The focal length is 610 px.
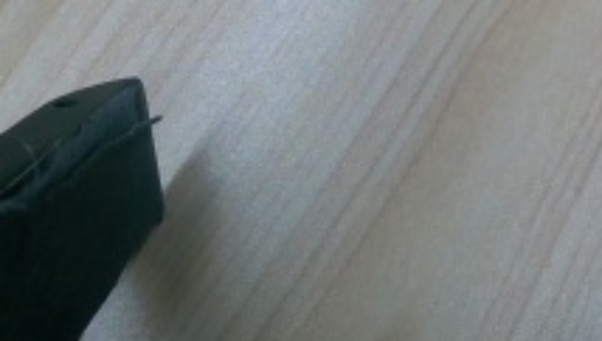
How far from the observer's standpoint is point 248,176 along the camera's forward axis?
0.334 ft

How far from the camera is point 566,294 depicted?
8.8 cm

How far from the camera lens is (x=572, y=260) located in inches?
3.52

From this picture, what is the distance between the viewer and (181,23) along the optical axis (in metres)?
0.112

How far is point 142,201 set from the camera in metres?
0.087

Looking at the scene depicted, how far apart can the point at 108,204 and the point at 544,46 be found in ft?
0.239

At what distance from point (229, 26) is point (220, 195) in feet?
0.101

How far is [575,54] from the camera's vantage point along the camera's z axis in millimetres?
99

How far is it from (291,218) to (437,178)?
24 millimetres

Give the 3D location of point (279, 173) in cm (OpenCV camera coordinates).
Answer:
(-0.3, 0.0, 10.1)

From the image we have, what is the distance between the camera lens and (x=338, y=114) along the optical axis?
10.3 cm

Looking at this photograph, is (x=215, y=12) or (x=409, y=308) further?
(x=215, y=12)

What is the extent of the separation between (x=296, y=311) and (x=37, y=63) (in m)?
0.063

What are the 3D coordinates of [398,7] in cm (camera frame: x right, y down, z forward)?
(1.7, -2.9, 10.7)

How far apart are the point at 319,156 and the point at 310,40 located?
22 mm

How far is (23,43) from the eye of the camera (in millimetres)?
116

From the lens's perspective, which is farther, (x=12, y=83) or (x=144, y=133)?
(x=12, y=83)

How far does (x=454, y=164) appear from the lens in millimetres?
97

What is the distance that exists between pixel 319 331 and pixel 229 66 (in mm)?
47

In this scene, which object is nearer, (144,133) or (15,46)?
(144,133)

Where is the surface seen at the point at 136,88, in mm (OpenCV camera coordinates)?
(-21, -11, 86)
